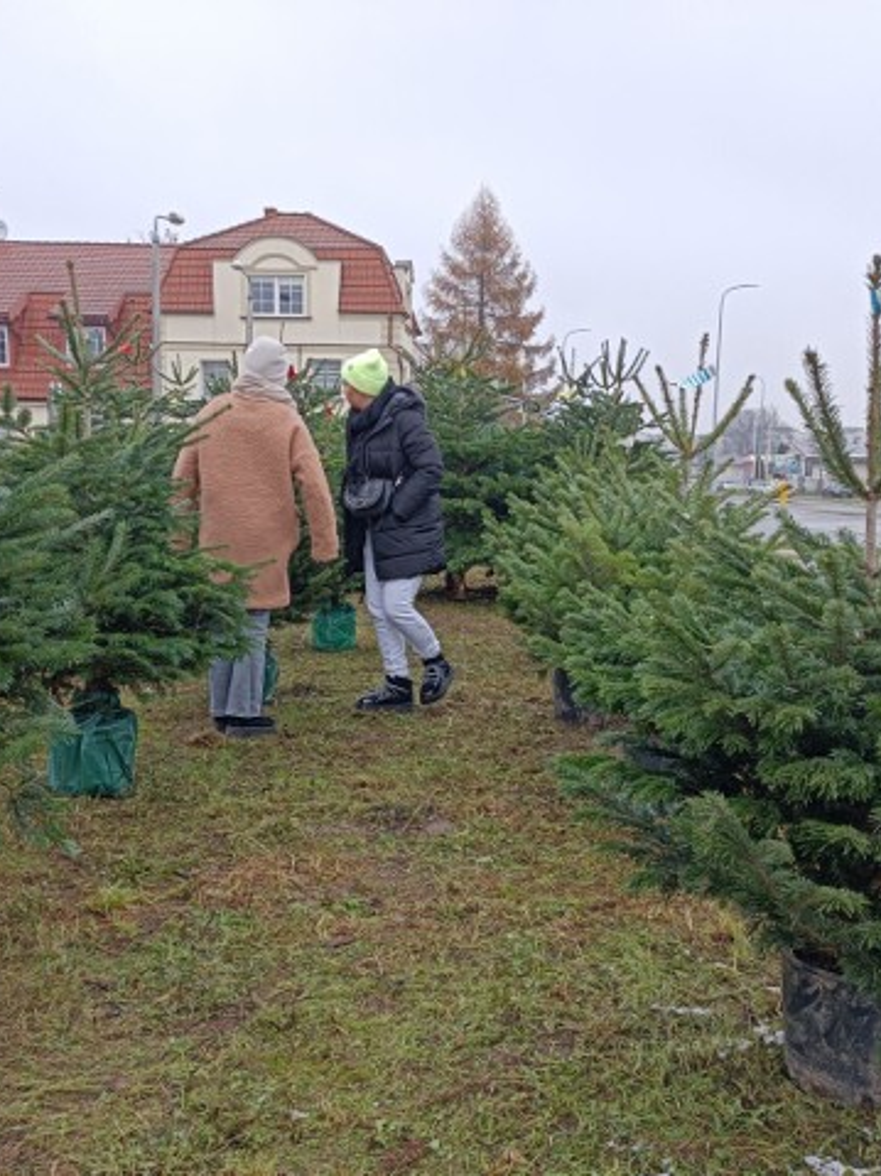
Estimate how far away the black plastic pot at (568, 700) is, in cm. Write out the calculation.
Edge pixels: (553, 669), (573, 725)
Actual span ≈ 31.0 cm
Span in the image = √((573 − 553)² + (725 − 669)²) = 59 px
Focal length ≈ 1110 px
Distance = focal length × actual span ÷ span in the image = 1110 × 31.0 ÷ 59 = 583.2 cm
